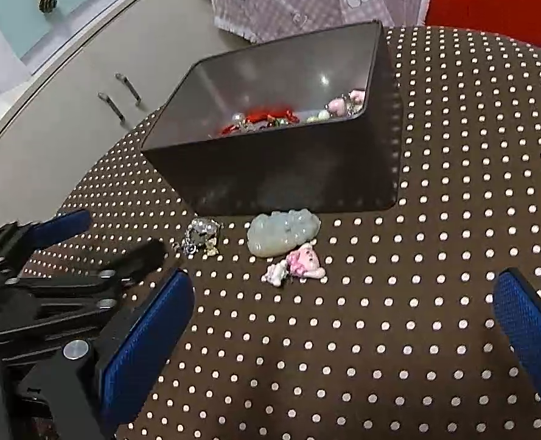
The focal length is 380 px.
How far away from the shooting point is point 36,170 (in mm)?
696

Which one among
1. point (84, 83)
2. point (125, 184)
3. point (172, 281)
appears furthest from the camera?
point (84, 83)

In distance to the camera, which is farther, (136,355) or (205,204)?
(205,204)

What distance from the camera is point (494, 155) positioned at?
18.5 centimetres

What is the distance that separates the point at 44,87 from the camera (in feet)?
2.212

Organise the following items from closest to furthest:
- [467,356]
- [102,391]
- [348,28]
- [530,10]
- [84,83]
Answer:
[102,391]
[467,356]
[348,28]
[84,83]
[530,10]

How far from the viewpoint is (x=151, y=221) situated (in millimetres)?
284

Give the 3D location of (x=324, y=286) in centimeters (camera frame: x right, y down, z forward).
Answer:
(2.7, 3.4, 19.1)

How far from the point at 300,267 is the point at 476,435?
11.9cm

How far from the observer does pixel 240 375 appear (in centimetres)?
18.2

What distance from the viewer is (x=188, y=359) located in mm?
199

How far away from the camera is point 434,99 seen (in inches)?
9.02

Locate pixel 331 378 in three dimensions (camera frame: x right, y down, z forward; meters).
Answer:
(0.025, 0.073, 0.161)

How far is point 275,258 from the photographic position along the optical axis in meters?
0.214

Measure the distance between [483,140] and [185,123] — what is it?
19.6 centimetres

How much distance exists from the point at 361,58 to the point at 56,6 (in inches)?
34.38

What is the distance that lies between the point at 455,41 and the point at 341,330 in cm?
23.9

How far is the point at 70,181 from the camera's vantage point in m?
0.767

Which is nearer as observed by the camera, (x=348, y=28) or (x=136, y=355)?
(x=136, y=355)

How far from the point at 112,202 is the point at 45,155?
0.530 meters

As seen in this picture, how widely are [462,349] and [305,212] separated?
0.113 metres

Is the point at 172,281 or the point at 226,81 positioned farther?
the point at 226,81

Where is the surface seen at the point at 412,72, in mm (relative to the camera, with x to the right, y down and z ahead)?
(105, -110, 253)
